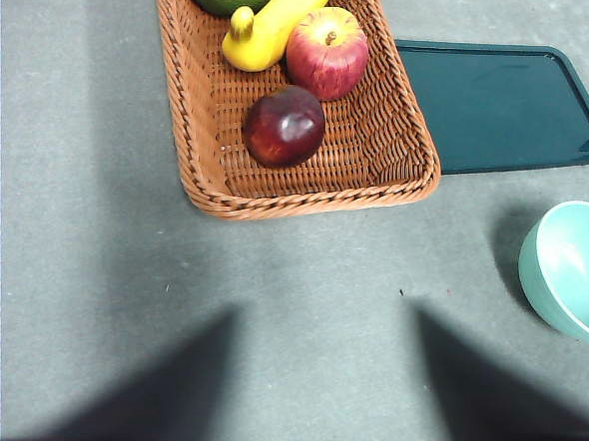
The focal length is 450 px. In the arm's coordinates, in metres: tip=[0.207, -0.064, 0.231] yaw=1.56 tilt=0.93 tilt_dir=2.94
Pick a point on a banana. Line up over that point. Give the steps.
Banana: at (282, 12)
Where the gripper would land: (250, 410)
Error right in the image ≈ -0.005 m, ignoring height (the point only appears right of the landing spot because of the viewpoint)
Error up in the image ≈ 0.301 m
Image right, in the arm's axes = (cos(yaw), sin(yaw)) = (cos(1.56), sin(1.56)) = (0.011, 1.000)
Image up, in the arm's axes = (-sin(yaw), cos(yaw)) = (-1.000, 0.011)
Move = error right × image right + error up × image up = -0.005 × (0.011, 1.000) + 0.301 × (-1.000, 0.011) = (-0.301, -0.002) m
Goal = tip + move = (0.207, -0.064) + (-0.301, -0.002) = (-0.094, -0.066) m
Length of the move = √((-0.301)² + (-0.002)²) = 0.301 m
Lined up before the move (within 0.02 m)? 0.301 ≥ 0.02, so no
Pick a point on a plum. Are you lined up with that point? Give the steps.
Plum: at (284, 126)
Where the gripper would land: (250, 410)
Error right in the image ≈ 0.002 m
Error up in the image ≈ 0.178 m
Image right, in the arm's axes = (cos(yaw), sin(yaw)) = (cos(1.56), sin(1.56)) = (0.011, 1.000)
Image up, in the arm's axes = (-sin(yaw), cos(yaw)) = (-1.000, 0.011)
Move = error right × image right + error up × image up = 0.002 × (0.011, 1.000) + 0.178 × (-1.000, 0.011) = (-0.178, 0.004) m
Goal = tip + move = (0.207, -0.064) + (-0.178, 0.004) = (0.029, -0.060) m
Length of the move = √((-0.178)² + 0.004²) = 0.178 m
Lined up (within 0.02 m)? 0.178 ≥ 0.02, so no
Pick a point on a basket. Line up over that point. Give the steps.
Basket: at (199, 153)
Where the gripper would land: (250, 410)
Error right in the image ≈ -0.054 m
Error up in the image ≈ 0.150 m
Image right, in the arm's axes = (cos(yaw), sin(yaw)) = (cos(1.56), sin(1.56)) = (0.011, 1.000)
Image up, in the arm's axes = (-sin(yaw), cos(yaw)) = (-1.000, 0.011)
Move = error right × image right + error up × image up = -0.054 × (0.011, 1.000) + 0.150 × (-1.000, 0.011) = (-0.151, -0.052) m
Goal = tip + move = (0.207, -0.064) + (-0.151, -0.052) = (0.056, -0.116) m
Length of the move = √((-0.151)² + (-0.052)²) = 0.160 m
Lined up before the move (within 0.02 m)? 0.160 ≥ 0.02, so no
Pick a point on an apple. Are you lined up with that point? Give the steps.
Apple: at (327, 52)
Where the gripper would land: (250, 410)
Error right in the image ≈ 0.032 m
Error up in the image ≈ 0.250 m
Image right, in the arm's axes = (cos(yaw), sin(yaw)) = (cos(1.56), sin(1.56)) = (0.011, 1.000)
Image up, in the arm's axes = (-sin(yaw), cos(yaw)) = (-1.000, 0.011)
Move = error right × image right + error up × image up = 0.032 × (0.011, 1.000) + 0.250 × (-1.000, 0.011) = (-0.250, 0.035) m
Goal = tip + move = (0.207, -0.064) + (-0.250, 0.035) = (-0.043, -0.029) m
Length of the move = √((-0.250)² + 0.035²) = 0.252 m
Lined up (within 0.02 m)? 0.252 ≥ 0.02, so no
